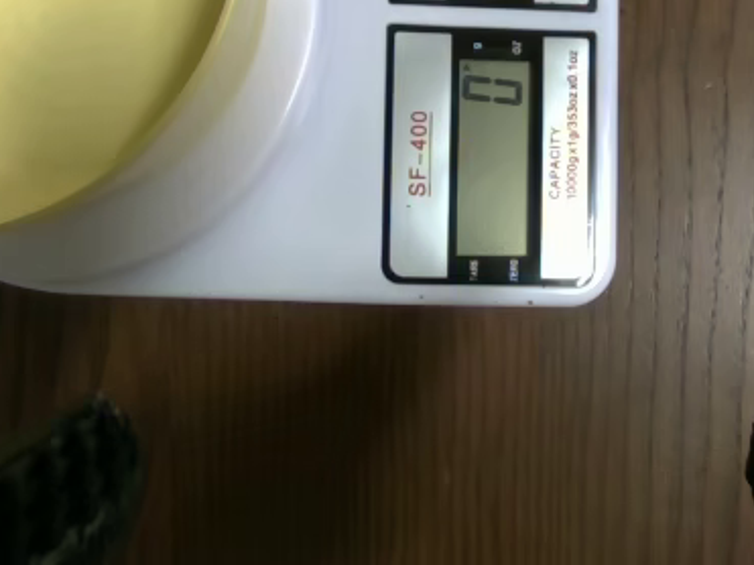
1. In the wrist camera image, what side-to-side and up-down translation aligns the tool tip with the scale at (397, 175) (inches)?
That's 0.5 in to the left and 0.1 in up.
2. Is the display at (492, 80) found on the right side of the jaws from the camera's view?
yes
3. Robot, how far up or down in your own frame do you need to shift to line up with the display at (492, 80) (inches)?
You need 0.9 in up.
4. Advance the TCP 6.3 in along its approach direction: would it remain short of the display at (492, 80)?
no
